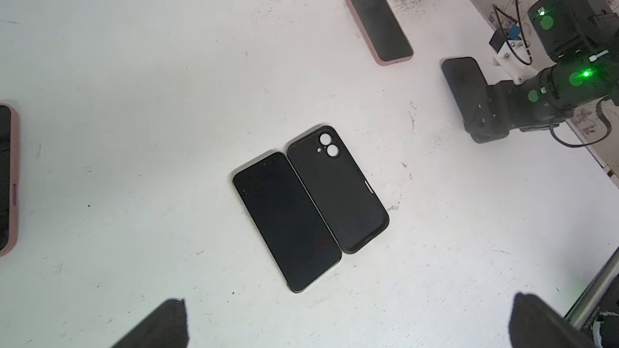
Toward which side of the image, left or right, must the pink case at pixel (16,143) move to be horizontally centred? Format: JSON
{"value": "right"}
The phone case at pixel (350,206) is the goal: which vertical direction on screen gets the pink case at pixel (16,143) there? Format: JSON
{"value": "down"}
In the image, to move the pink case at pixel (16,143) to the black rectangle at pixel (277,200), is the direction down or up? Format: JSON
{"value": "down"}
